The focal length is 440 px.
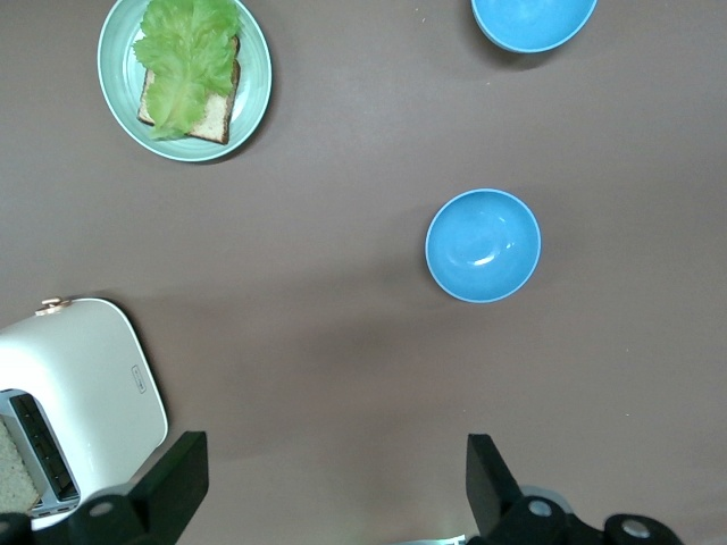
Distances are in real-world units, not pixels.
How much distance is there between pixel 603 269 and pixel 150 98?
0.589 metres

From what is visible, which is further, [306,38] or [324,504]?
[324,504]

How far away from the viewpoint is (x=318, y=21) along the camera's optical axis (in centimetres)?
50.4

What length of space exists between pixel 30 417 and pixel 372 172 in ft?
1.554

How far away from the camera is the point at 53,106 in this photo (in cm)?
53.0

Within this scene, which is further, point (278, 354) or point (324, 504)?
point (324, 504)

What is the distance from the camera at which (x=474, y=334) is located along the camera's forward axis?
590 mm

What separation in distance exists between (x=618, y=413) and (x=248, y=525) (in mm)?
571

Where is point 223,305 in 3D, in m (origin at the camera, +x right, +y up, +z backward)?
(-0.192, -0.038, -0.587)

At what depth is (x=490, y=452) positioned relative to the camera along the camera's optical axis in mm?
132

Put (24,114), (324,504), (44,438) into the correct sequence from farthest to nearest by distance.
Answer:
1. (324,504)
2. (24,114)
3. (44,438)

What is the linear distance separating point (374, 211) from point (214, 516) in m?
0.523

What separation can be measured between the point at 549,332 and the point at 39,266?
2.244 feet

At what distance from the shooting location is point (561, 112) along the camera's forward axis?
1.710 ft

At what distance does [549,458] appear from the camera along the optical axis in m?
0.632

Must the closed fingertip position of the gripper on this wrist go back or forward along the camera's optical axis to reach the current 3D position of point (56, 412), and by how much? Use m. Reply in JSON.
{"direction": "forward", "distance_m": 0.275}

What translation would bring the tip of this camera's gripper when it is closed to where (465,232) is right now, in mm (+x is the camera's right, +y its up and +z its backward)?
(132, 118, -383)

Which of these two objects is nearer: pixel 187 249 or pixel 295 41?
pixel 295 41

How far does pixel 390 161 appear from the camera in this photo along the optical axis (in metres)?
0.539

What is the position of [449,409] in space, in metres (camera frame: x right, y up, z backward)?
(0.115, -0.185, -0.617)

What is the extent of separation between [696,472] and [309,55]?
780 millimetres

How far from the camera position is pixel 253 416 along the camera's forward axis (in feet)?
2.051

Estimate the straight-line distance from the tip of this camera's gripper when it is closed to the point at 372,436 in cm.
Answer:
49.4

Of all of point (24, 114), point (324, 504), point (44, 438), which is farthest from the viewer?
point (324, 504)

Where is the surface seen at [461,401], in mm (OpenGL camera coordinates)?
(132, -173, -613)

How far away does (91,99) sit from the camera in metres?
0.528

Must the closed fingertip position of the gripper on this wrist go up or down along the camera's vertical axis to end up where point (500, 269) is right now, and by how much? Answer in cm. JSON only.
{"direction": "up", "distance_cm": 7.2}
